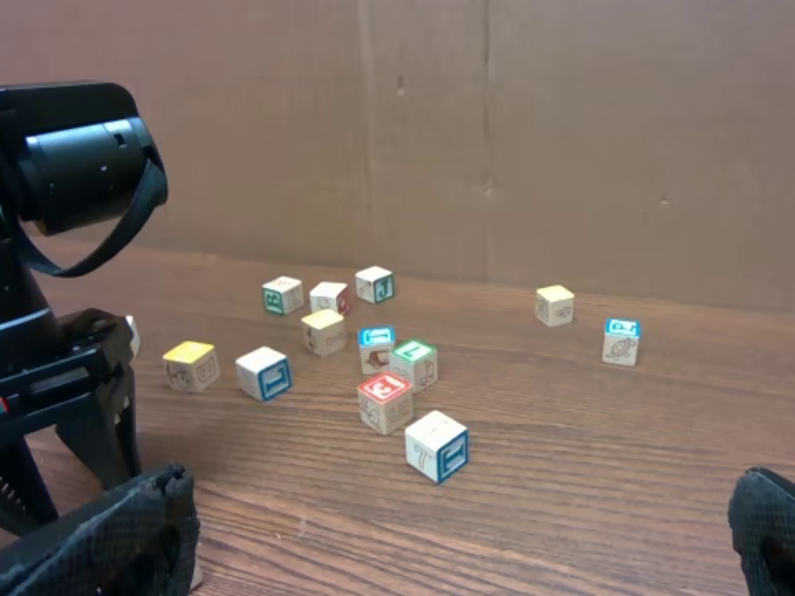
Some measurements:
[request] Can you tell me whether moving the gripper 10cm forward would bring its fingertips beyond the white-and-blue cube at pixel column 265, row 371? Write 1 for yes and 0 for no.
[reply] 0
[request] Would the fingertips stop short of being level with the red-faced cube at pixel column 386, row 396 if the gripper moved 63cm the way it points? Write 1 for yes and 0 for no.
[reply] 0
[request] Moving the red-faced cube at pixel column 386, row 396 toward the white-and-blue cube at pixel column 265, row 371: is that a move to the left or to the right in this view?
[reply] Left
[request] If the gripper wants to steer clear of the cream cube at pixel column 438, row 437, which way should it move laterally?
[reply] Right
